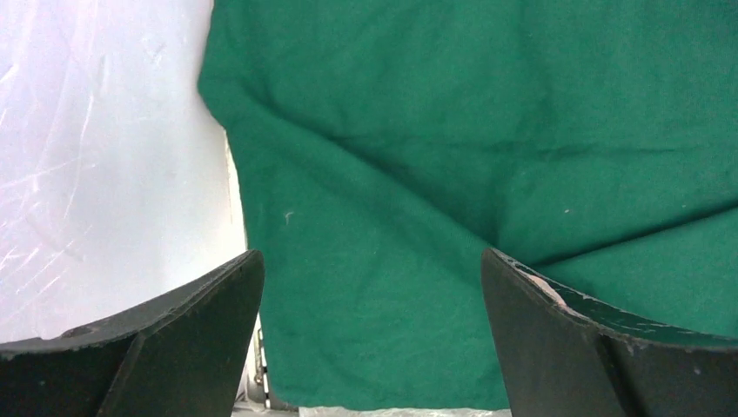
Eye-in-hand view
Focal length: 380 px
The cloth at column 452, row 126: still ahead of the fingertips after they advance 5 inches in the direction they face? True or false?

True

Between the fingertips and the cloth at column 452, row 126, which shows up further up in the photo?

The cloth at column 452, row 126

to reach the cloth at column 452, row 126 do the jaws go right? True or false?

True

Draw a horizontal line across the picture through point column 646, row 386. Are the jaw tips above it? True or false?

True

